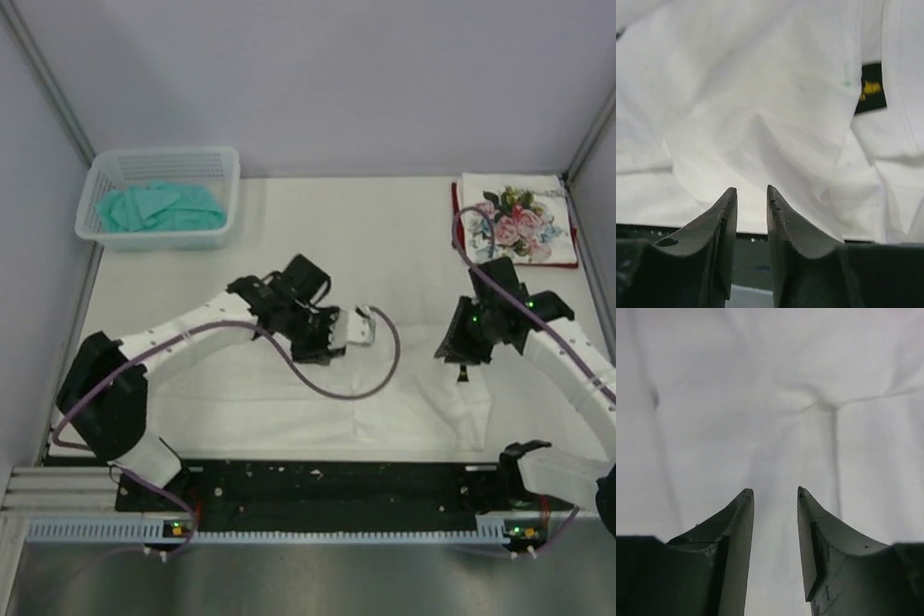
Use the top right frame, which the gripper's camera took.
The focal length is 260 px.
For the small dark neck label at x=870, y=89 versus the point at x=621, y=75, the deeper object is the point at x=621, y=75.
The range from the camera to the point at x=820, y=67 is 197 mm.
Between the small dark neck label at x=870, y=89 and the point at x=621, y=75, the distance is 244 mm.
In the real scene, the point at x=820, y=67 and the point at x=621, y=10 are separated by 184 mm, point to point.
